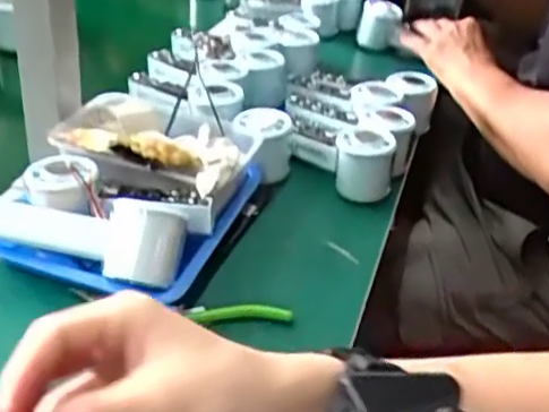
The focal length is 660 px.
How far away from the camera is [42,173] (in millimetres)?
515

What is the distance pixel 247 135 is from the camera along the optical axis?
0.635m

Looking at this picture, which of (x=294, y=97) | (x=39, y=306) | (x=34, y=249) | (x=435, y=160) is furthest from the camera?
(x=435, y=160)

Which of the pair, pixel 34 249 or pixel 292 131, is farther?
pixel 292 131

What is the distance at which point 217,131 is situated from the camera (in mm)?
644

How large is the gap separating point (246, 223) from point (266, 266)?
56mm

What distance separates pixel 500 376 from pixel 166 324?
21.4cm

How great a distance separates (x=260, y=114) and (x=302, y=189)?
0.291 ft

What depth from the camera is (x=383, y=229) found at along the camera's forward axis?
652 mm

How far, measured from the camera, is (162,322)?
0.311m

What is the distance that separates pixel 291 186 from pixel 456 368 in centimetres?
32.2

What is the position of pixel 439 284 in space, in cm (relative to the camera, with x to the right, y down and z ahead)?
(21.5, 10.2, 86.5)

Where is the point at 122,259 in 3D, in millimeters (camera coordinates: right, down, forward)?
(-114, 41, 495)

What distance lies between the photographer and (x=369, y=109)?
0.732 meters

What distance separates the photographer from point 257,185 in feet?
2.118

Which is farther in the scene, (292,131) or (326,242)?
(292,131)

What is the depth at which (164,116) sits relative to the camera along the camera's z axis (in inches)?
26.22

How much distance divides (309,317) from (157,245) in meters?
0.131

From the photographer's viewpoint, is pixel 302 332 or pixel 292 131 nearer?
pixel 302 332

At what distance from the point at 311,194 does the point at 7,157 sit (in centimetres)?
72.8

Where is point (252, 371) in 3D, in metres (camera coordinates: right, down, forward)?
(-0.010, 0.080, 0.318)

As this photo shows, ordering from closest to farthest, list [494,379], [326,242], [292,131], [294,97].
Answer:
[494,379]
[326,242]
[292,131]
[294,97]

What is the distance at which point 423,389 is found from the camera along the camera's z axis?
330 mm
